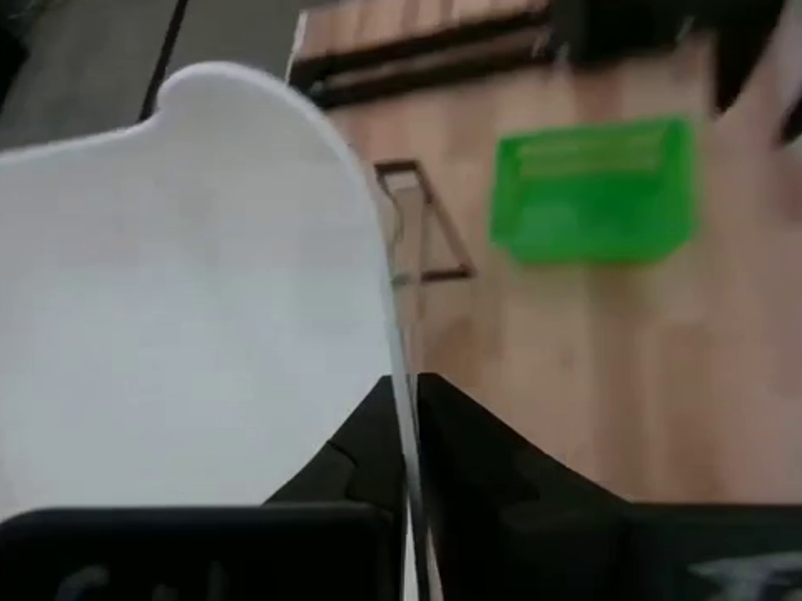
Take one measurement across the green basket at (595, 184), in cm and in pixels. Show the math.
True size ≈ 11.8 cm
Opposite edges: (590, 126), (595, 260)
Apparent size = √((595 - 590)² + (260 - 126)²) = 134 px
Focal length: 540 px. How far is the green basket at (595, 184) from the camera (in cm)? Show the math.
Depth = focal length · true size / apparent size = 540 · 11.8 / 134 = 47.6 cm
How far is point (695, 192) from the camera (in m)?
0.46
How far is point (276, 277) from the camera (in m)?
0.15
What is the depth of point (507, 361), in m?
0.47
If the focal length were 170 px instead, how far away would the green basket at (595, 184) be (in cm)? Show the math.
Depth = focal length · true size / apparent size = 170 · 11.8 / 134 = 15.0 cm
